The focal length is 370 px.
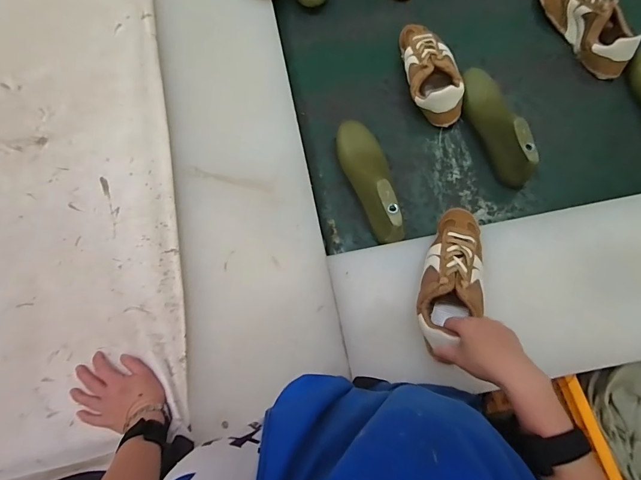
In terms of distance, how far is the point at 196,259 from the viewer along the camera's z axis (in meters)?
0.59

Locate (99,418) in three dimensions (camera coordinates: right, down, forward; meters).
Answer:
(-0.313, 0.252, 0.517)

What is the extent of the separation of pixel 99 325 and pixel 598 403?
828mm

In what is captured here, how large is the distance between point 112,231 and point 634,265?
2.764 ft

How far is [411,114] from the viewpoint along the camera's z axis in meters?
0.71

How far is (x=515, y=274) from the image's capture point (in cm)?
58.1

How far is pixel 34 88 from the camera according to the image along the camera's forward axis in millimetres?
713

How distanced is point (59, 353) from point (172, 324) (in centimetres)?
17.8

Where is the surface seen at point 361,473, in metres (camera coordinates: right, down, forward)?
(0.025, 0.141, 0.220)

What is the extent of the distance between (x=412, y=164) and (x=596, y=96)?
14.86 inches

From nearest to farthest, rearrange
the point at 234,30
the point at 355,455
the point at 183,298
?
1. the point at 355,455
2. the point at 183,298
3. the point at 234,30

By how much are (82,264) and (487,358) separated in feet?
2.04

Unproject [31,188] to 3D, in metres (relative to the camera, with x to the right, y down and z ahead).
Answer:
(-0.519, -0.092, 0.655)

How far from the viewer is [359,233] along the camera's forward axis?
0.65 m

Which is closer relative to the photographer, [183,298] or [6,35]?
[183,298]

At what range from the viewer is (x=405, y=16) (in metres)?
0.78

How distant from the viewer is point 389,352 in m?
0.53

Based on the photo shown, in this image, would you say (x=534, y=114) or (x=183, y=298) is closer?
(x=183, y=298)

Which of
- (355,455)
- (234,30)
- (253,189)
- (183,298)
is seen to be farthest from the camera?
(234,30)

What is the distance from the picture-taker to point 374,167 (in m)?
0.63

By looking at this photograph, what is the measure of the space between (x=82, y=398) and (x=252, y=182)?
417 mm

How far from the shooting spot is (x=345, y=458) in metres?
0.23
